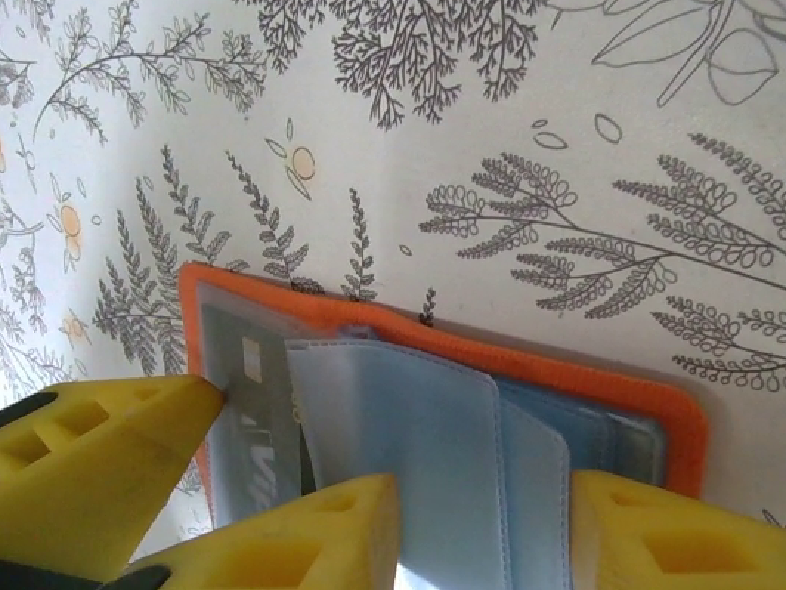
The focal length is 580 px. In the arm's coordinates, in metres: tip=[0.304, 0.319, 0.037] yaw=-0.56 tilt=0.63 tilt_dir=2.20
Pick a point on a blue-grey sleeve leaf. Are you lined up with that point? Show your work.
Blue-grey sleeve leaf: at (427, 428)
Where the gripper would land if it went straight down: (532, 454)
Offset right in the picture: about -0.024 m
Offset up in the picture: about -0.001 m
Picture right, in the arm's axes = (cos(yaw), sin(yaw)) = (cos(-0.56), sin(-0.56)) = (0.847, -0.531)
Picture up, in the arm's axes = (-sin(yaw), cos(yaw)) = (0.531, 0.847)
Move = offset right * picture right + offset up * picture up = -0.024 * (0.847, -0.531) + (-0.001) * (0.531, 0.847) = (-0.021, 0.012) m
Target = tip + move = (0.304, 0.319) + (-0.021, 0.012) = (0.283, 0.331) m
Distance to move = sqrt((-0.021)^2 + 0.012^2) = 0.024 m
Lined up (within 0.02 m)? 0.024 >= 0.02, so no
